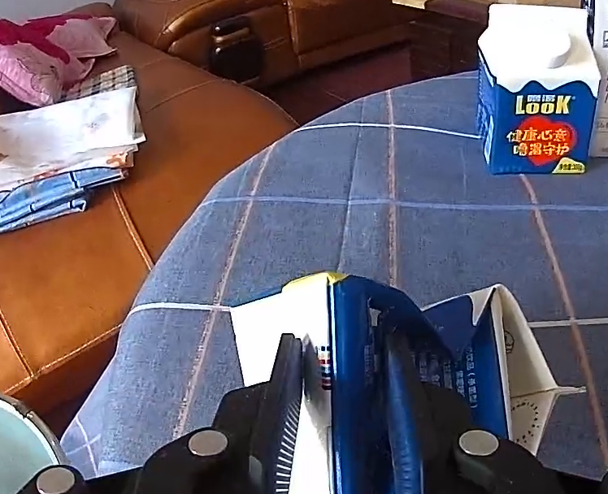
more remote of the point at x=351, y=409 and the point at x=130, y=112:
point at x=130, y=112
Distance (the point at x=515, y=127, the point at x=316, y=327) (cm):
24.8
measured depth of the point at x=210, y=44 (cm):
163.8
farther one between the point at x=47, y=71 and the point at x=128, y=110:
point at x=47, y=71
the point at x=316, y=327 depth value (cm):
11.3
